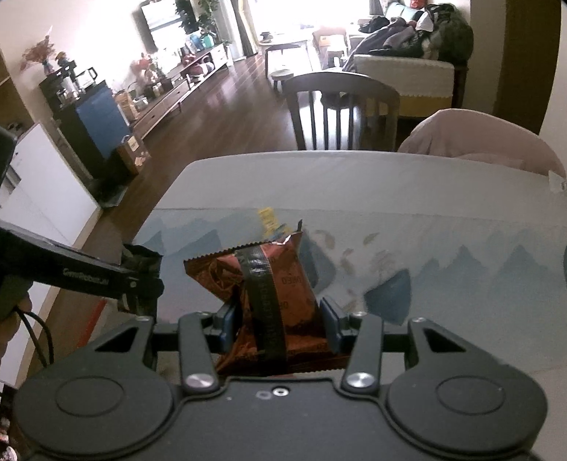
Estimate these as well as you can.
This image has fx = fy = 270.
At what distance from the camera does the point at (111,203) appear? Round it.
178 centimeters
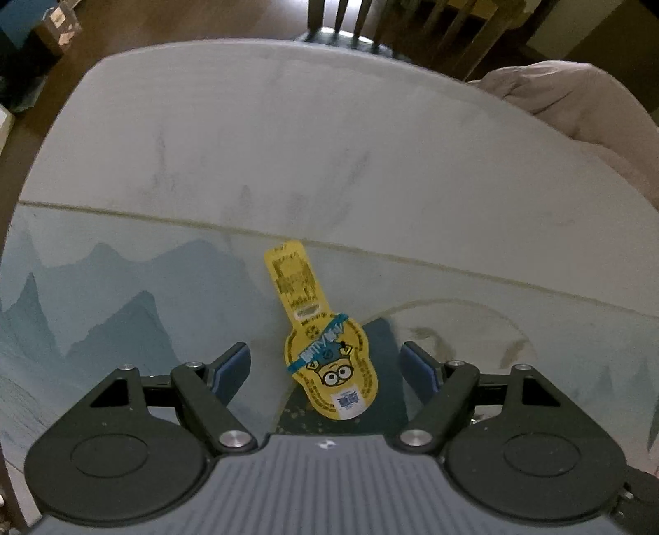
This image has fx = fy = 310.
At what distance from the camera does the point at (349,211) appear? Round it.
20 centimeters
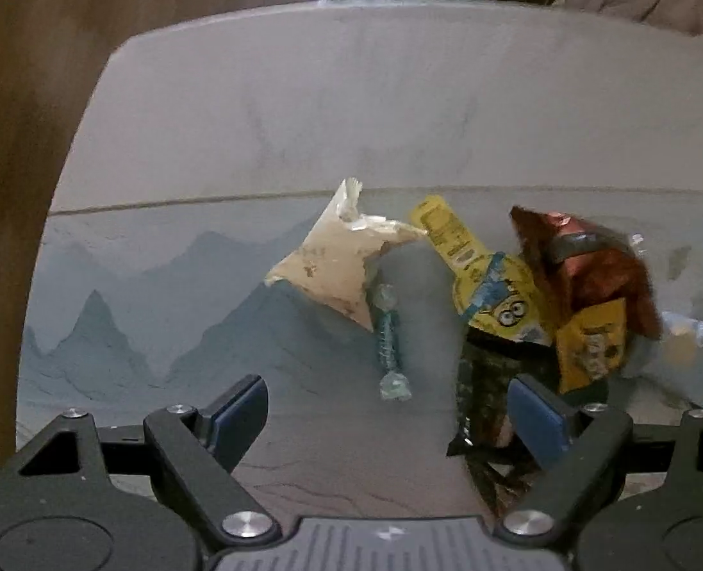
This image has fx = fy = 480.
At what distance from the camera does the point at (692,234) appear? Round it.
28 centimeters
